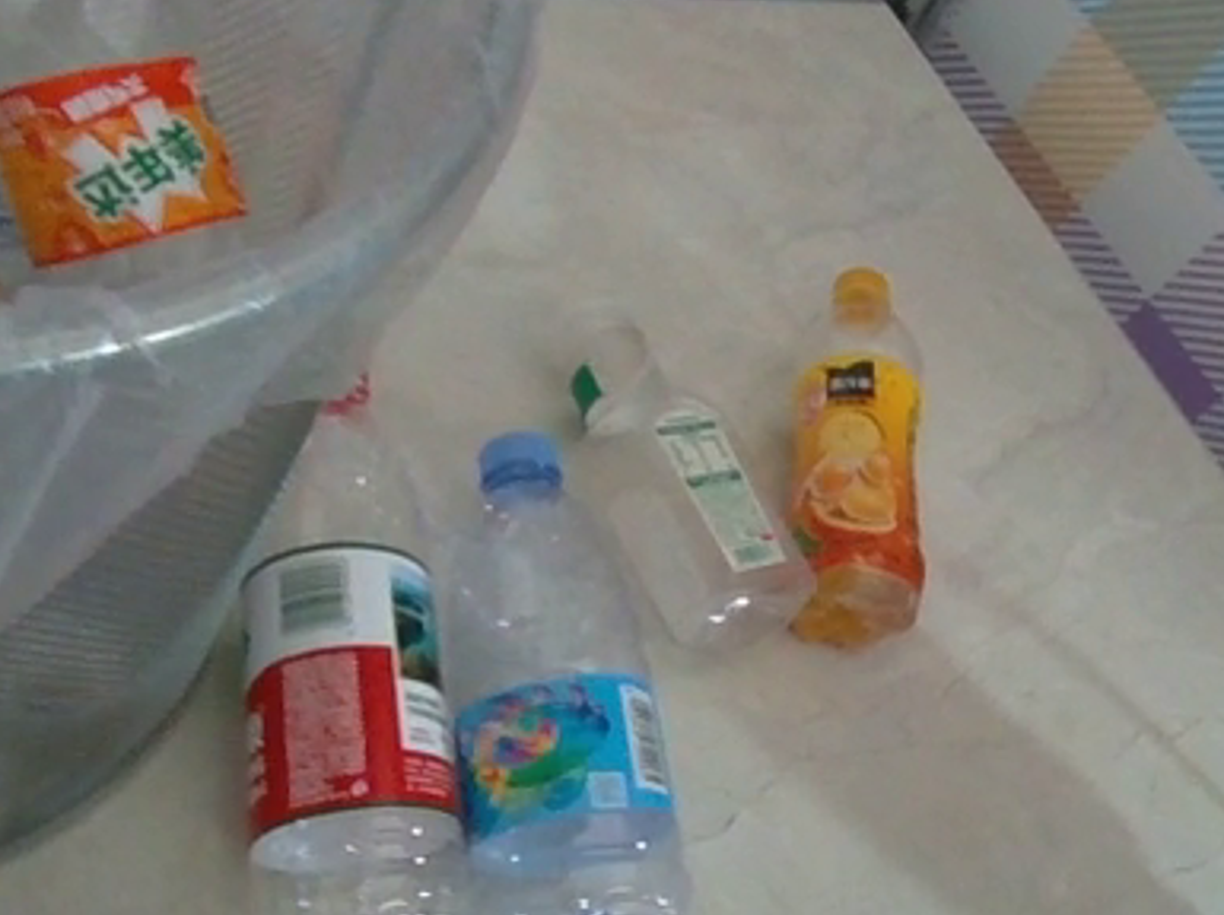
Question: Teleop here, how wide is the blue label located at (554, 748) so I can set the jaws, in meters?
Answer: The width of the blue label located at (554, 748) is 0.045m.

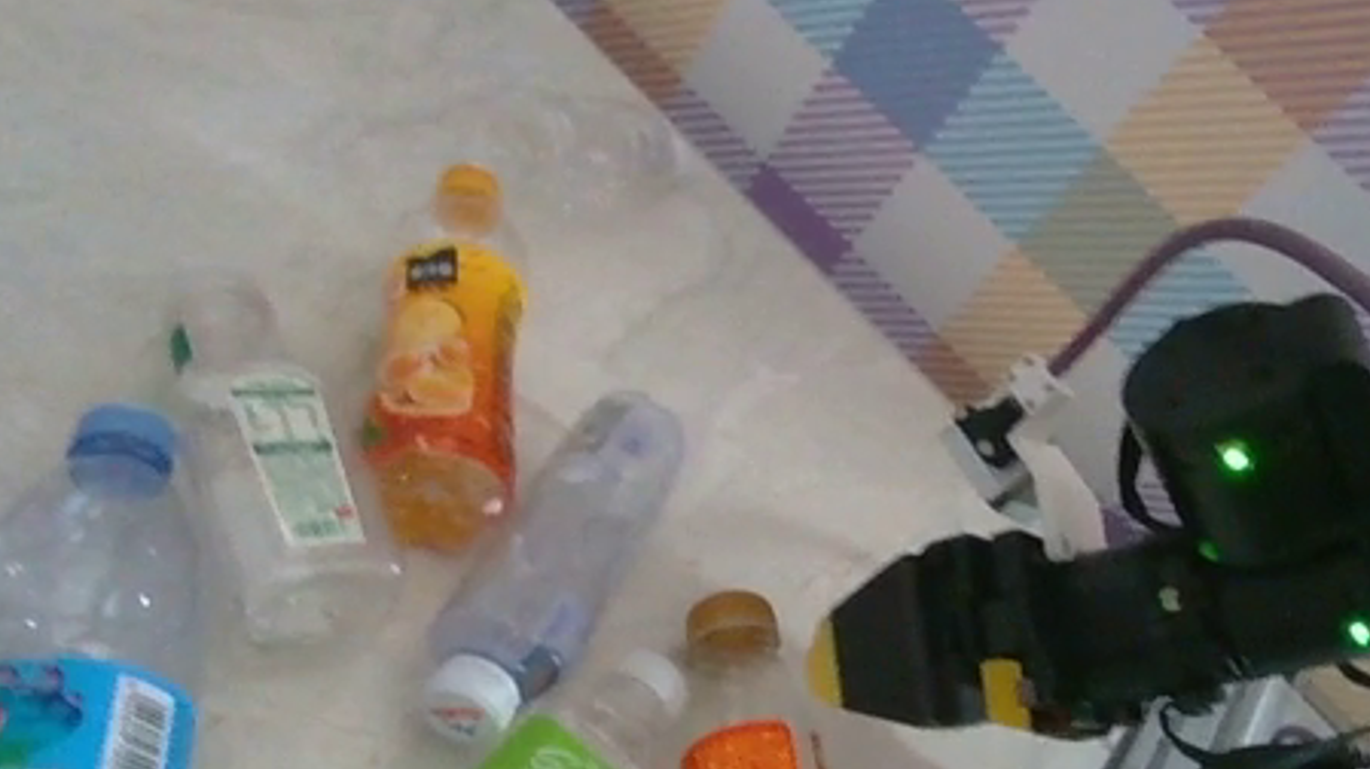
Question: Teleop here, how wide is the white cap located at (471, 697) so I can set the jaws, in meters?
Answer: The width of the white cap located at (471, 697) is 0.031m.

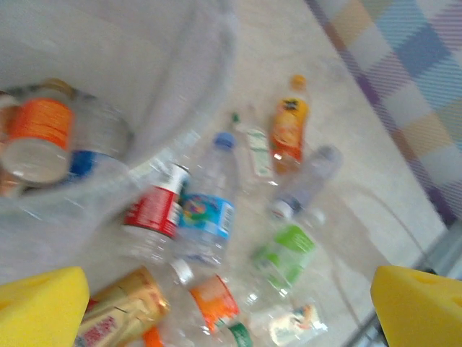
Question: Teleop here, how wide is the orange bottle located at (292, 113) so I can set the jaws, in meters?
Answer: The width of the orange bottle located at (292, 113) is 0.053m.

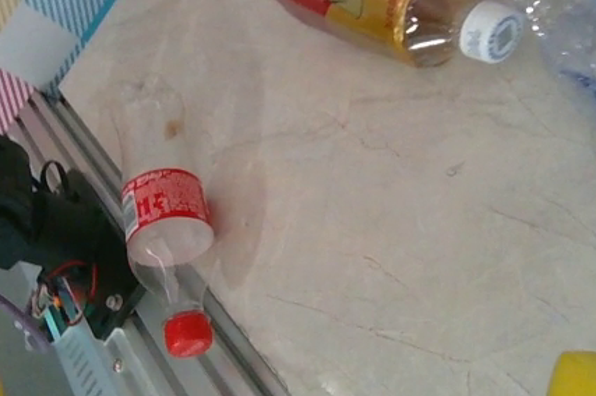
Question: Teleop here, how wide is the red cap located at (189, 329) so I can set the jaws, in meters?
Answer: The width of the red cap located at (189, 329) is 0.029m.

